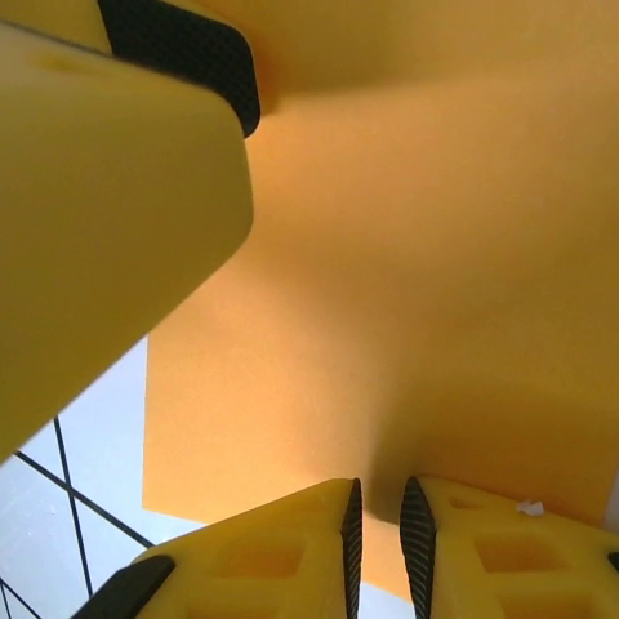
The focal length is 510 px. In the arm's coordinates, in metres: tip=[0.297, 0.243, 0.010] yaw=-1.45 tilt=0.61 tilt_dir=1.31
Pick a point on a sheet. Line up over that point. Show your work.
Sheet: pixel (482, 284)
Where the gripper would land: (397, 495)
Offset right in the picture ≈ 0.016 m
Offset up in the picture ≈ 0.042 m
Picture right, in the arm's axes = (cos(yaw), sin(yaw)) = (cos(-1.45), sin(-1.45)) = (0.121, -0.993)
Picture up, in the arm's axes = (-sin(yaw), cos(yaw)) = (0.993, 0.121)
Move = offset right · picture right + offset up · picture up = 0.016 · (0.121, -0.993) + 0.042 · (0.993, 0.121) = (0.044, -0.011) m
Goal = tip + move = (0.297, 0.243) + (0.044, -0.011) = (0.341, 0.232) m
Distance to move = √(0.044² + (-0.011)²) = 0.045 m
Already lined up (within 0.02 m)? 0.045 ≥ 0.02, so no
